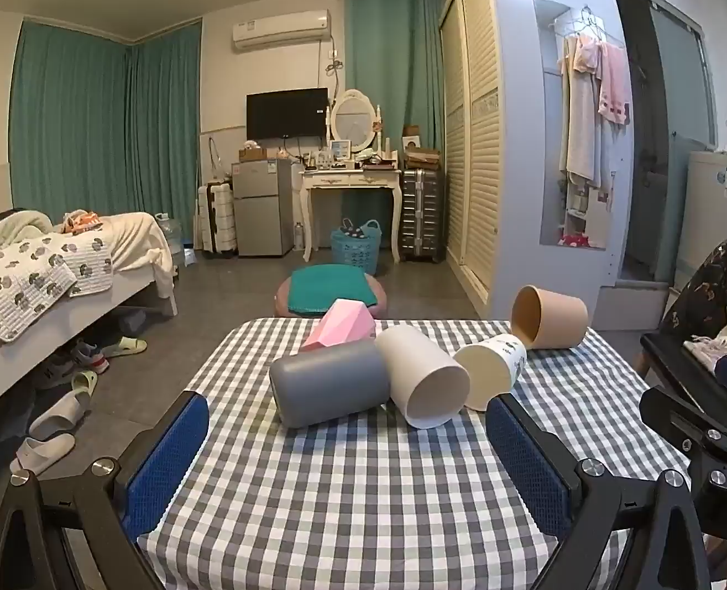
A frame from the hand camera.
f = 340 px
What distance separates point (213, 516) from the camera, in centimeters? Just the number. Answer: 20
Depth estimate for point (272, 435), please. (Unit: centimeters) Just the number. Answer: 29
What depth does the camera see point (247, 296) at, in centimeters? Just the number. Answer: 198
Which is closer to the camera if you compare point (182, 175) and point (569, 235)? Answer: point (569, 235)
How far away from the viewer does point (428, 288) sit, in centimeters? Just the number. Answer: 211
